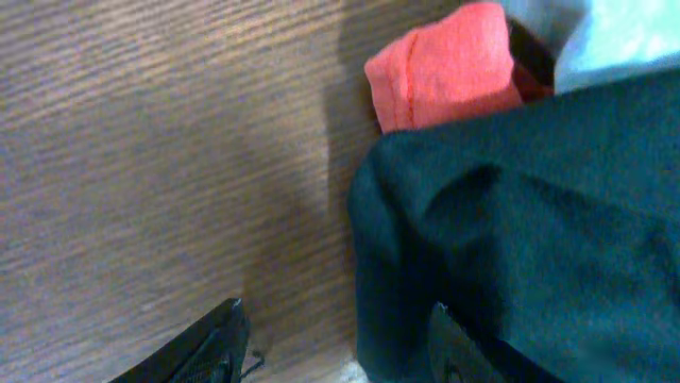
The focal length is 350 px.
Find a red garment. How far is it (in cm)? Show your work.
Location: (440, 72)
Endpoints: (372, 95), (508, 50)
Apparent span = √((508 − 372)² + (95 − 50)²) = 143 px
Real span ≈ 3.7 cm
Distance from the camera = focal length × real span / apparent span = 350 × 3.7 / 143 = 9.1 cm
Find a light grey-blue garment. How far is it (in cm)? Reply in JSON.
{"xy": [610, 38], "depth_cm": 7.7}
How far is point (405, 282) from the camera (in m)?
0.093
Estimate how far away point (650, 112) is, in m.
0.073
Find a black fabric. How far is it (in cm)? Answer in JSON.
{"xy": [515, 203], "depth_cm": 8.1}
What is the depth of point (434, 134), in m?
0.086
